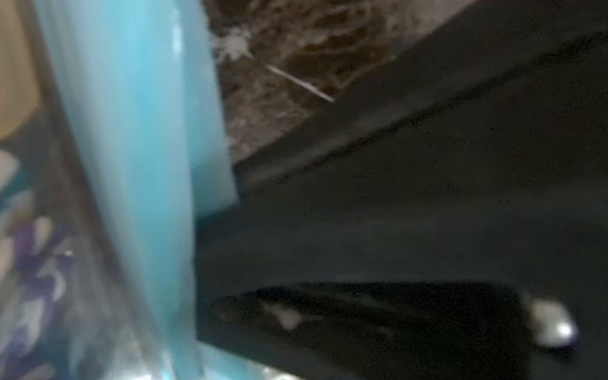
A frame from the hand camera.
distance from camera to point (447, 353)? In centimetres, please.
9.0 cm.

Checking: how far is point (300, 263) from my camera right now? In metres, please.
0.070 m.

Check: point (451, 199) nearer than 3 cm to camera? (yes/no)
No.

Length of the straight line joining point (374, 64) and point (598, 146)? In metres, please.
0.069 m.

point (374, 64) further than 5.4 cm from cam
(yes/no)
Yes.

